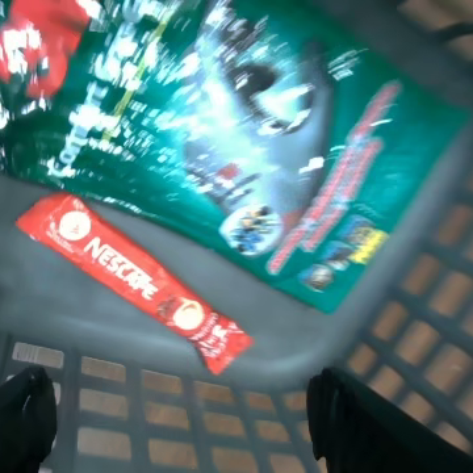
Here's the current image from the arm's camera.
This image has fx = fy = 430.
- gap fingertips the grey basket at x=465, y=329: 202 millimetres
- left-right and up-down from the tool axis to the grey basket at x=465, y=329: 151 millimetres to the right, 73 millimetres down
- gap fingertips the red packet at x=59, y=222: 139 millimetres
